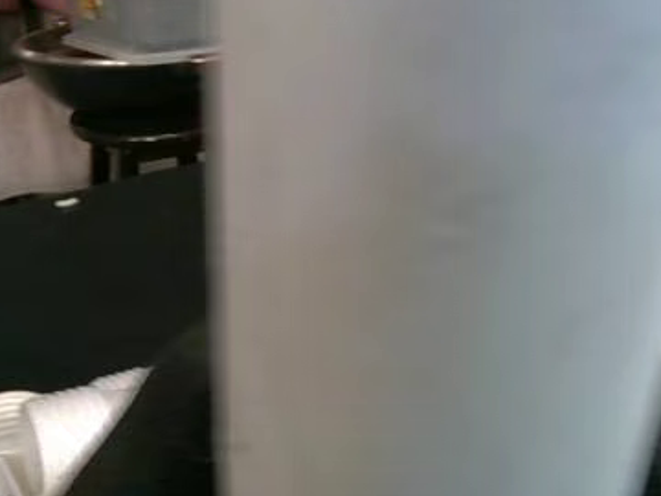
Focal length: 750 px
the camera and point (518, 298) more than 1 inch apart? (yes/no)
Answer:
yes
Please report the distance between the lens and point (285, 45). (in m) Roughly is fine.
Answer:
approx. 0.06 meters
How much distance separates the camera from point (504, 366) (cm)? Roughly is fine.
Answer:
approx. 6 centimeters
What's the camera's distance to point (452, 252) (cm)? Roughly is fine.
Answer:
approx. 6 centimeters
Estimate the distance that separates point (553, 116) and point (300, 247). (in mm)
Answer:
approx. 24 millimeters
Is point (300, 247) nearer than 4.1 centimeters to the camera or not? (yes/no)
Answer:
no
